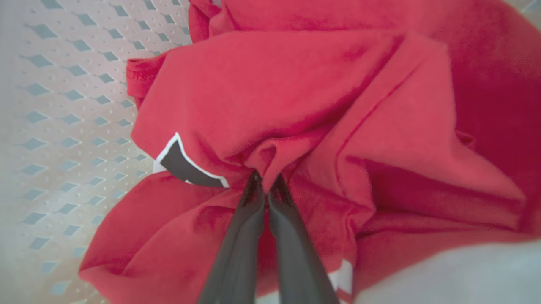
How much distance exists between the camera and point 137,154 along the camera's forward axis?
156 mm

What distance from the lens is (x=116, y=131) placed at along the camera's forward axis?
0.136 meters

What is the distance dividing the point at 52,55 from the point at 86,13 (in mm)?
26

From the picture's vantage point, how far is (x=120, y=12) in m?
0.109

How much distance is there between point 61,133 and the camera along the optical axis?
0.106m

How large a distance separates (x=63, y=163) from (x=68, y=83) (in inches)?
1.75

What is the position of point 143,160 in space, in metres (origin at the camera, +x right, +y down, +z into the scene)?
(-0.100, 0.011, 0.161)

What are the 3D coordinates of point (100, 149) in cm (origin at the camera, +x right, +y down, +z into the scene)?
(-10.8, 0.1, 12.9)

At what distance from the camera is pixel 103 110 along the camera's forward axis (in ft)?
0.405

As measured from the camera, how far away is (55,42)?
0.090 metres

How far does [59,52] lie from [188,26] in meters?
0.081

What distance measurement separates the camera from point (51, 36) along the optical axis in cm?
8.8

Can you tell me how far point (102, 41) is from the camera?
109mm

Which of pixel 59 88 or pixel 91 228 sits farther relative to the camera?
pixel 91 228

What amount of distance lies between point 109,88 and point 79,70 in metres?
0.019

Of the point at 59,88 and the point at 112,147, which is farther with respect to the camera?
the point at 112,147

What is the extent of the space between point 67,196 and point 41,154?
3.0 cm

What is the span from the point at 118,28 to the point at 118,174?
0.312ft

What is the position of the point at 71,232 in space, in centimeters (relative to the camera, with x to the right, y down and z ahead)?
(-12.0, 5.2, 11.9)

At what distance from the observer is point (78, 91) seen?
108 mm
